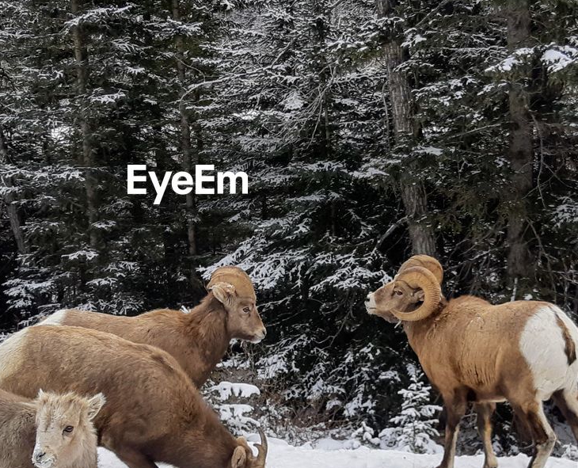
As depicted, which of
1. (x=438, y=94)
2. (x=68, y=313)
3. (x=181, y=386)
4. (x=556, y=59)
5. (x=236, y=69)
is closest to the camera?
(x=181, y=386)

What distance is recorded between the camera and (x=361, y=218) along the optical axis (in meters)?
15.2

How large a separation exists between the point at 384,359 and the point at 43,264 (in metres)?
9.06

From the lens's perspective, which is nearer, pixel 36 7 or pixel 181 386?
pixel 181 386

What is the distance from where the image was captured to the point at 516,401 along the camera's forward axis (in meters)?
6.50

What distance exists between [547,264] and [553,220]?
753mm

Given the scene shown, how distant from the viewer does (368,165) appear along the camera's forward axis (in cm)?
1280

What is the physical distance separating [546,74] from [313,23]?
5.26 m

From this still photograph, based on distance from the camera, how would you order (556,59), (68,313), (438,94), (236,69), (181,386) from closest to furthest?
1. (181,386)
2. (68,313)
3. (556,59)
4. (438,94)
5. (236,69)

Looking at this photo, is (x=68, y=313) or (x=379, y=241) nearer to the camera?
(x=68, y=313)

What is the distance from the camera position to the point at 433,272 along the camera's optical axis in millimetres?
7618

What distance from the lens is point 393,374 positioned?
13.2m

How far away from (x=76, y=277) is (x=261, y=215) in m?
4.50

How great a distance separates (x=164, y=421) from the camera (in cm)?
557

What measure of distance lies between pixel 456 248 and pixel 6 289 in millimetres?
11066

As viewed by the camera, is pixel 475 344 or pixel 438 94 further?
pixel 438 94

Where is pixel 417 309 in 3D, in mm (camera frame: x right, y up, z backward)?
(1255, -728, -7330)

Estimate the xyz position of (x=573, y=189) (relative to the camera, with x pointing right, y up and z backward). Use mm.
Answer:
(4583, 731, -12058)

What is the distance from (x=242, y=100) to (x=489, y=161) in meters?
7.29

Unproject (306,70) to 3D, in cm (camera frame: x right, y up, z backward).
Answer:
(35, 337, -1496)

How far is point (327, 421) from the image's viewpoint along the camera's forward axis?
12548 mm

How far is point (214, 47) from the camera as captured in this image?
17280mm

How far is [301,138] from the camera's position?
15700 millimetres
